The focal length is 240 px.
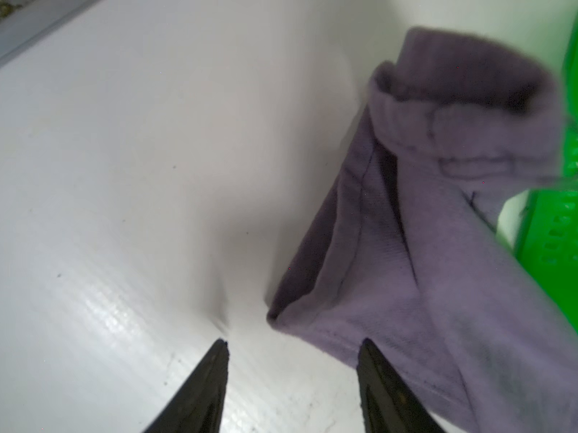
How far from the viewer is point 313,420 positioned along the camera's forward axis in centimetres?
12.9

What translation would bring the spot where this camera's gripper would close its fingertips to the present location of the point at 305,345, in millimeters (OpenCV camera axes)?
(8, 11, 28)

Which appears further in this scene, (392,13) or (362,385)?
(392,13)

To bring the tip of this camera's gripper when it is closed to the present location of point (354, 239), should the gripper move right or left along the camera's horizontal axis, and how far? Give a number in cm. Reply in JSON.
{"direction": "right", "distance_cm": 3.1}

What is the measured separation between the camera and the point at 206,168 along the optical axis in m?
0.101

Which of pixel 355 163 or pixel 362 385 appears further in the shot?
pixel 355 163

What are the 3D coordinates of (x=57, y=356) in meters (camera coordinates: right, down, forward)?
(-0.088, 0.050, 0.095)

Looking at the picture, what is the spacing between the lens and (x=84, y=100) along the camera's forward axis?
0.290 ft

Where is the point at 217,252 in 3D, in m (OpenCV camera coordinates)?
(-0.031, 0.014, 0.106)

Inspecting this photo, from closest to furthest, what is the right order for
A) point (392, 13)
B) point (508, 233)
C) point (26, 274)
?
1. point (26, 274)
2. point (392, 13)
3. point (508, 233)

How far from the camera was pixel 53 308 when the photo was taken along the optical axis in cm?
9.3

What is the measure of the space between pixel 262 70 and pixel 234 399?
0.457 feet

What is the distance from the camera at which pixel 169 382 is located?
0.352ft

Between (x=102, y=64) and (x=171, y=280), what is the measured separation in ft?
0.265

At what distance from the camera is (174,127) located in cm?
9.7

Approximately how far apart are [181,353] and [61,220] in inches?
2.65

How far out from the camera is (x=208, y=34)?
96 millimetres

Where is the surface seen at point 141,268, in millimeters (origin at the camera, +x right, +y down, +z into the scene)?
(-59, 19, 100)

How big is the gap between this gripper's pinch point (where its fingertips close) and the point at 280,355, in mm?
28

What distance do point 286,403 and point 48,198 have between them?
0.131 metres

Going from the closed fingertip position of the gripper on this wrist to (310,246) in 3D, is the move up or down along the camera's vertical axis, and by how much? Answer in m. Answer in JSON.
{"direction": "up", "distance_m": 0.036}

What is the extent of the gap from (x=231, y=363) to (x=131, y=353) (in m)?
0.041

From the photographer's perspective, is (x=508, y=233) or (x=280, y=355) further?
(x=508, y=233)

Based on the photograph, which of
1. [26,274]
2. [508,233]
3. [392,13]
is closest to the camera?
[26,274]

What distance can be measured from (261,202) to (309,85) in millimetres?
54

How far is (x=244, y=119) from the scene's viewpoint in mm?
103

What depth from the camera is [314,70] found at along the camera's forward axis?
0.354 feet
